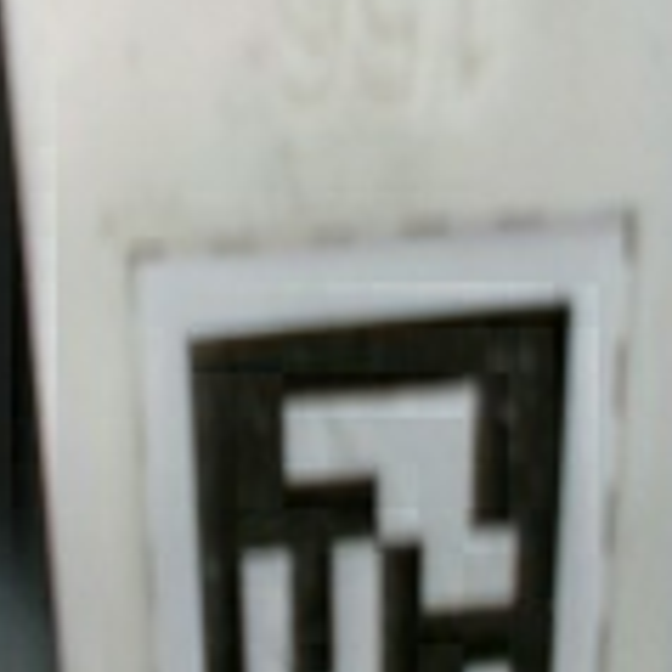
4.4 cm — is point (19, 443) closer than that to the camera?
No.
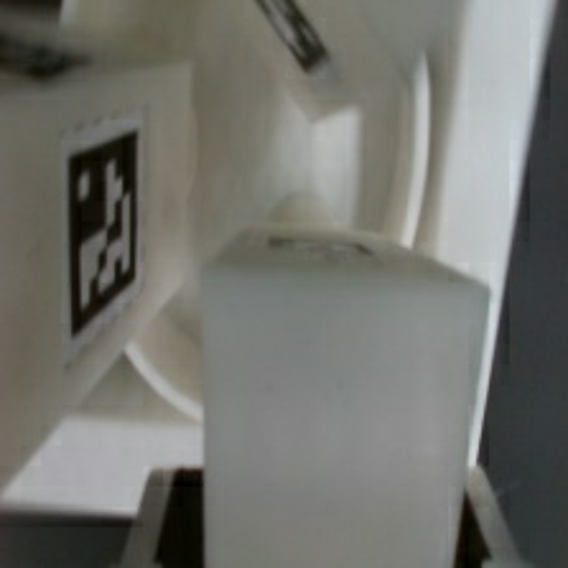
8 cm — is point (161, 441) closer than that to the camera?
No.
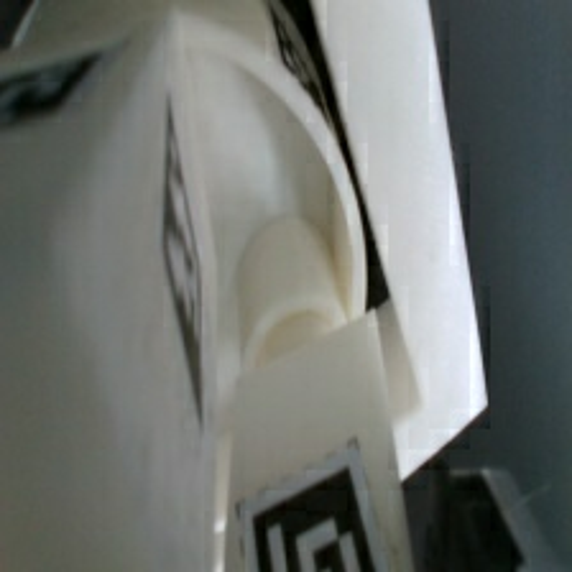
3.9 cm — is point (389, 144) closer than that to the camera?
No.
